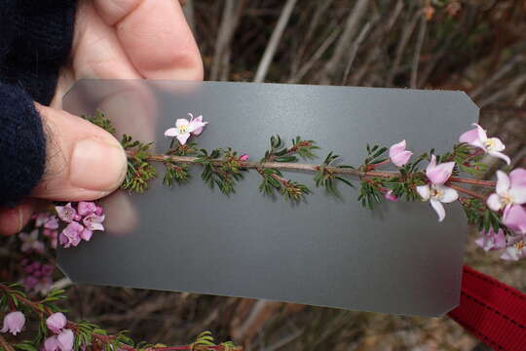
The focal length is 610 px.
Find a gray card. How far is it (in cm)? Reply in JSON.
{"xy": [278, 226], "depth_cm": 16.6}
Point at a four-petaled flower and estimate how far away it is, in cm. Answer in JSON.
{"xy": [438, 186], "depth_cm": 14.5}
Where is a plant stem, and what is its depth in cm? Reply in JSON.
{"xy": [279, 167], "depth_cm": 16.2}
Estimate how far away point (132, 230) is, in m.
0.175
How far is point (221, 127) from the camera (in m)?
0.169
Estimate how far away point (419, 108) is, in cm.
15.9
